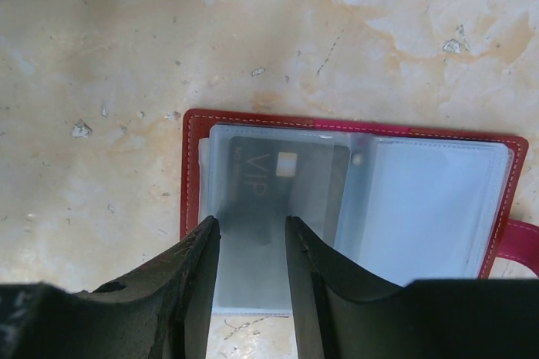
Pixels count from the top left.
lateral offset of the red card holder near (522,243) from the gripper fingers in inches? Roughly is fine. 5 inches right
What's the distance from my viewpoint to the red card holder near (522,243) in inches? Roughly is fine. approx. 6 inches
